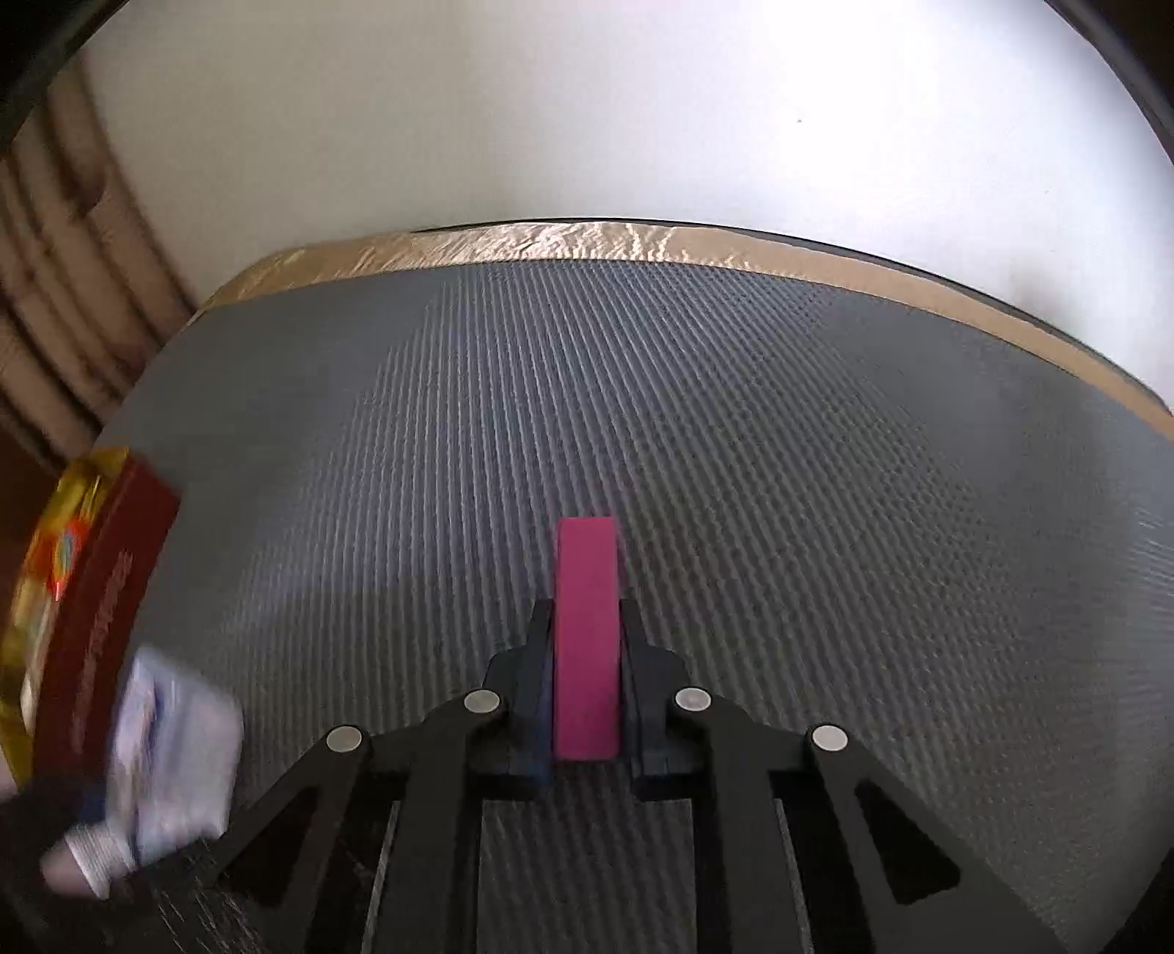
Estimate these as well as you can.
1. gripper aperture needed for the red insert?
15mm
